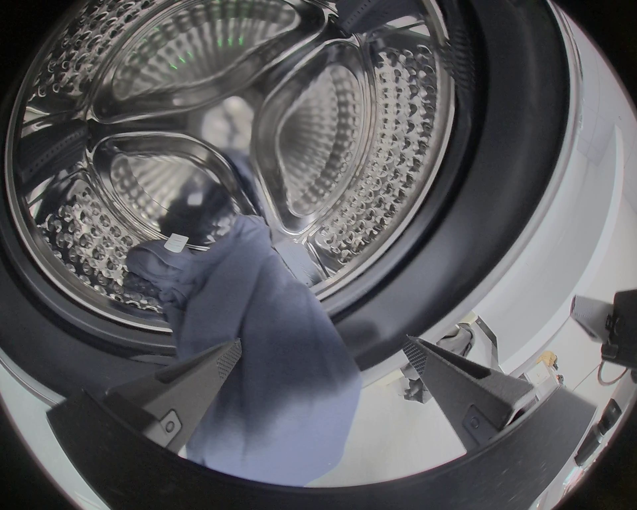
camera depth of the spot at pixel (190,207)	248 millimeters
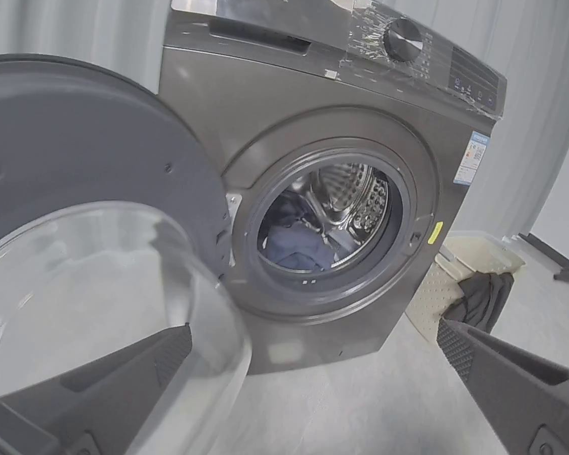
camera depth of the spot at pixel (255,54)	266 millimeters
